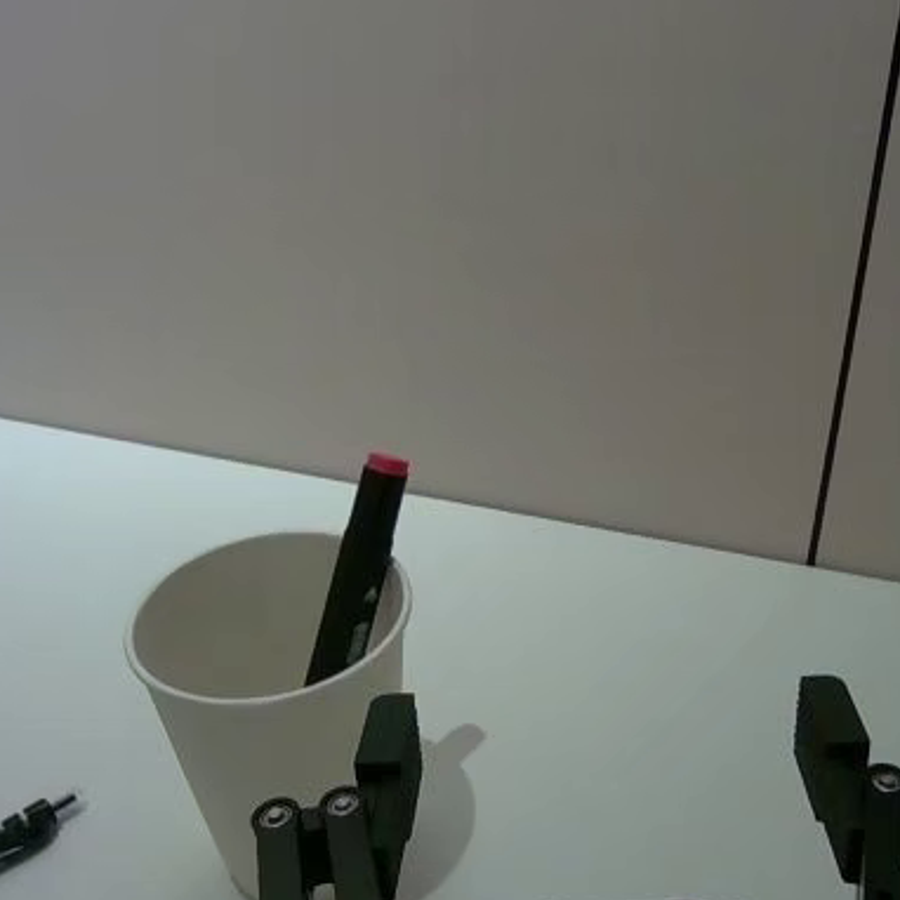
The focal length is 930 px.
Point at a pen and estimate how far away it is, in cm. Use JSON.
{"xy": [27, 830], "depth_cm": 34.6}
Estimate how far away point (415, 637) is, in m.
0.456
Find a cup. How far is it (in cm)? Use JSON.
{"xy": [220, 639], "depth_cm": 32.8}
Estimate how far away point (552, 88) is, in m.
0.432
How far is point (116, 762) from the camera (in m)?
0.383
